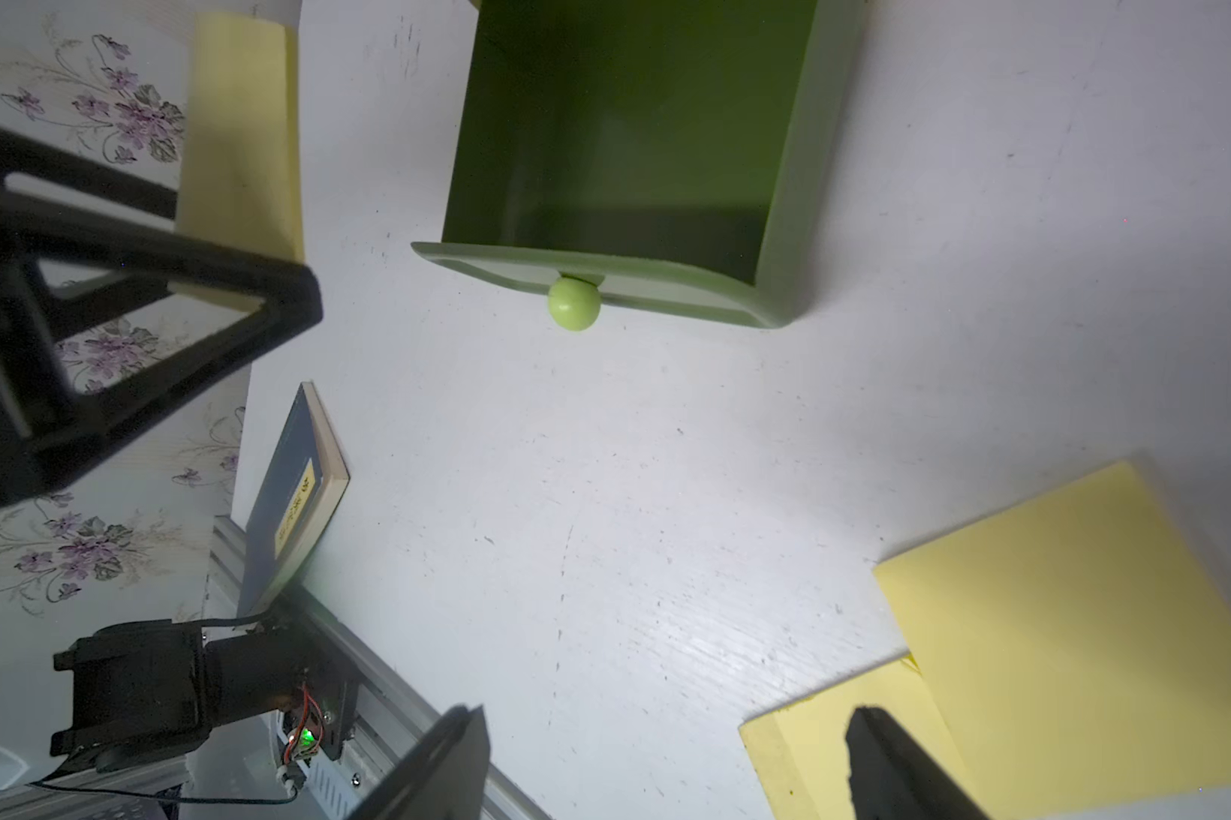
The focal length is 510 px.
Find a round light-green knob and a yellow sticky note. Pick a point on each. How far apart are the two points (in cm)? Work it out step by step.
Round light-green knob: at (573, 298), depth ≈ 21.8 cm
Yellow sticky note: at (1103, 686), depth ≈ 14.3 cm
Difference across the image ≈ 20.4 cm
Depth difference = 21.8 - 14.3 = 7.5 cm
Straight-line distance = √(difference across the image² + depth difference²) = √(20.4² + 7.5²) = 21.7 cm
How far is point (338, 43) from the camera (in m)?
0.505
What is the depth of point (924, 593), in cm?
16.7
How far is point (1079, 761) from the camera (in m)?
0.146
